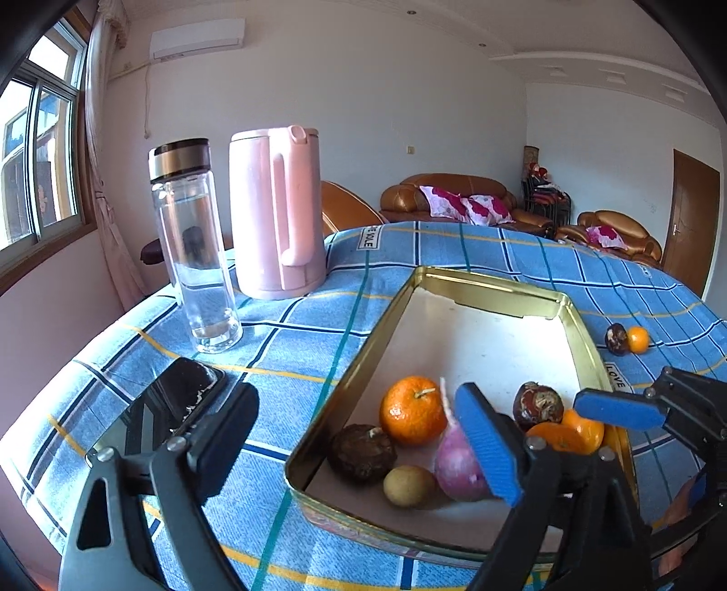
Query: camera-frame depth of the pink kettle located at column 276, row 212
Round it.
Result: 0.30 meters
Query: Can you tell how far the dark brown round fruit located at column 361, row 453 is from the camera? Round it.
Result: 0.14 meters
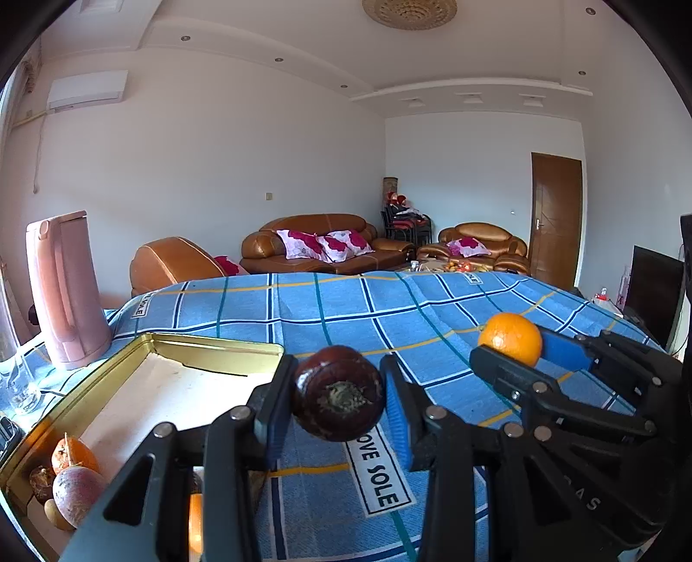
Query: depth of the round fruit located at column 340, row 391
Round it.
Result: 0.09 meters
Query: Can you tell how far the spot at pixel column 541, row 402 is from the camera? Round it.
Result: 0.07 meters
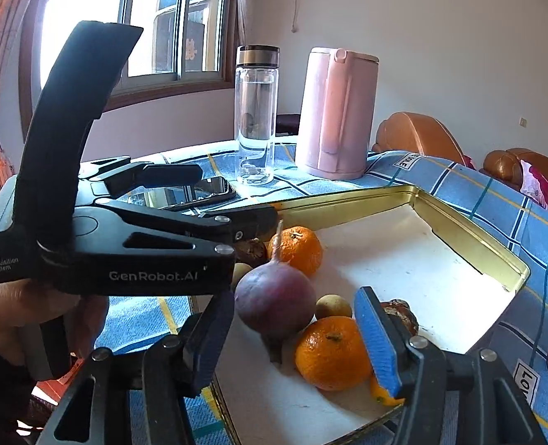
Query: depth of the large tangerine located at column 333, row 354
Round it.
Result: 0.12 meters
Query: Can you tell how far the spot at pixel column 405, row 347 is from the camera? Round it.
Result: 0.07 meters
